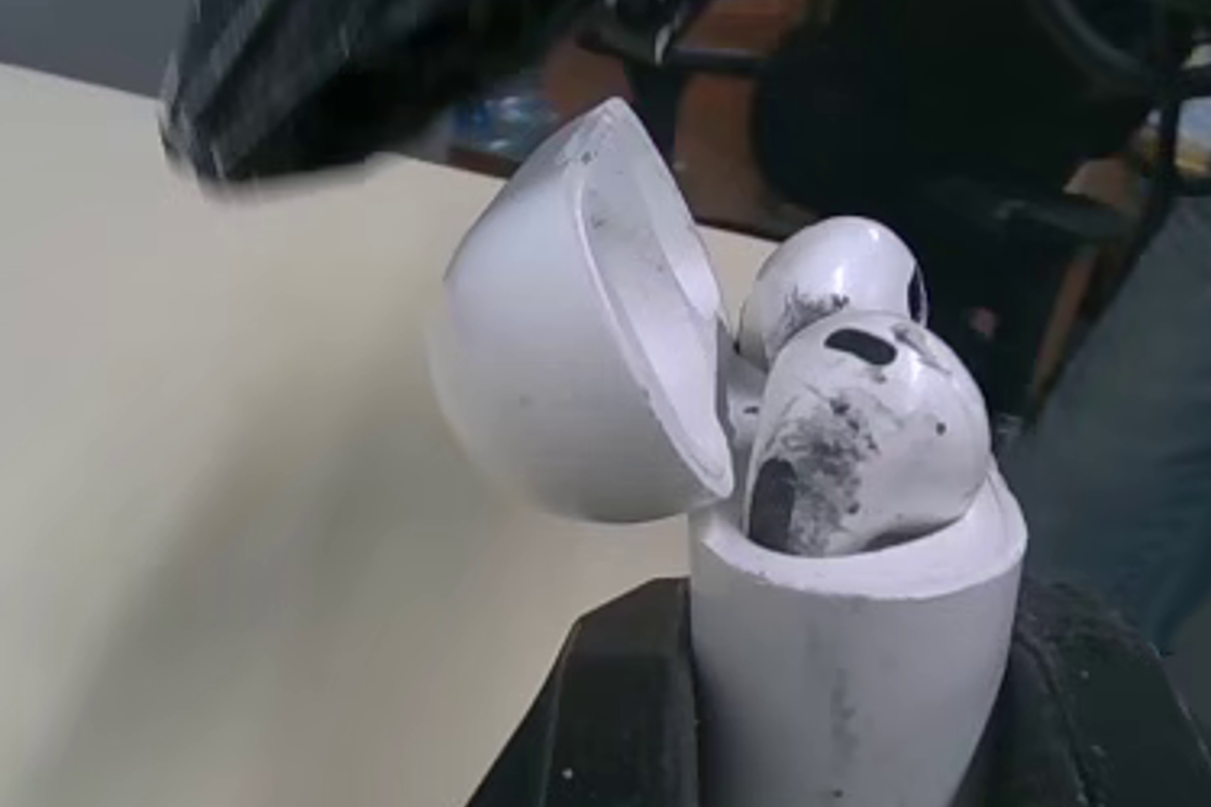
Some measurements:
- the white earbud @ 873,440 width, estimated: 1.3 centimetres.
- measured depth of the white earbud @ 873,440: 7.2 centimetres.
